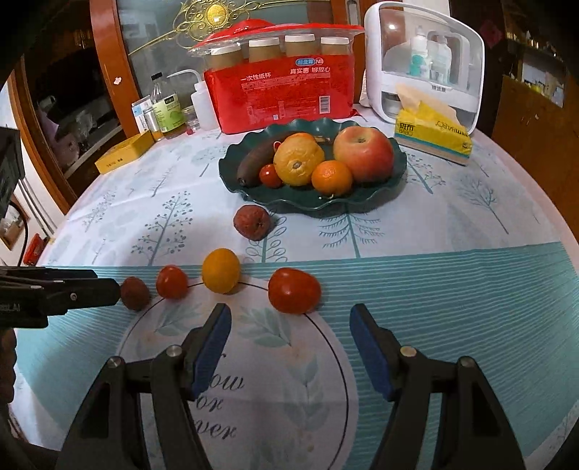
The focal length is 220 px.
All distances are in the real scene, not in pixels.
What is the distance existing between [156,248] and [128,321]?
8.9 cm

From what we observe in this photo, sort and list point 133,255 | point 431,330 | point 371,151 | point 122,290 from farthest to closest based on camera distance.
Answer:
point 133,255 → point 371,151 → point 122,290 → point 431,330

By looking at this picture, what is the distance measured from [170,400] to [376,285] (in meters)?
0.156

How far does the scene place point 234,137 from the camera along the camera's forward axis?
0.394 meters

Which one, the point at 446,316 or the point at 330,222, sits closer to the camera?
the point at 446,316

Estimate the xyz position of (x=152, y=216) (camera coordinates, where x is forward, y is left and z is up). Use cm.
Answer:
(25.9, 18.9, 4.5)

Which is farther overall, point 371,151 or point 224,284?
point 371,151

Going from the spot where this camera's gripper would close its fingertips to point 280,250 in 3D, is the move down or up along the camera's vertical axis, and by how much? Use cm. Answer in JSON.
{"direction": "up", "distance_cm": 3.5}

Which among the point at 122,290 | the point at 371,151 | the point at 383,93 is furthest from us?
the point at 383,93

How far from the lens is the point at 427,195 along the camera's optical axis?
0.733ft

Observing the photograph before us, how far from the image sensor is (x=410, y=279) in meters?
0.161

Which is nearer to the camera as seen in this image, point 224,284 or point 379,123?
point 224,284

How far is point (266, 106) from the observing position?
35.9cm

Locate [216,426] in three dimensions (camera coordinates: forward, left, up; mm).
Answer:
(107, 50, -119)

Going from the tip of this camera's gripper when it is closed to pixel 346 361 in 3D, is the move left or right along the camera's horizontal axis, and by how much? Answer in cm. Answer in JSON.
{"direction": "right", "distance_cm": 3.6}

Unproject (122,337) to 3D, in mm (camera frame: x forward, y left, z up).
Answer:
(151, 158, -83)

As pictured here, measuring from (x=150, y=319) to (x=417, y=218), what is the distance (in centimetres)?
27.7

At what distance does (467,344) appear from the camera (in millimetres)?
117

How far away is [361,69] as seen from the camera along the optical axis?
0.412 meters

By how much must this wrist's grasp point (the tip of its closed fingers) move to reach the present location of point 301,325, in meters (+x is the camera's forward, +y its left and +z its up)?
(0.021, -0.007, -0.018)

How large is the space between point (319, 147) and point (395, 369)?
209mm

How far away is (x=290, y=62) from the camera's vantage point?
28.7cm

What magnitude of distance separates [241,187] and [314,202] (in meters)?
0.087

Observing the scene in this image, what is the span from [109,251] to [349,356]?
0.311 m

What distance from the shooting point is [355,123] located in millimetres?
312

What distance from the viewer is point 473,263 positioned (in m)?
0.158

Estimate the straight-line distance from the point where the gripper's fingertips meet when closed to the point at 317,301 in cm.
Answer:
2.5
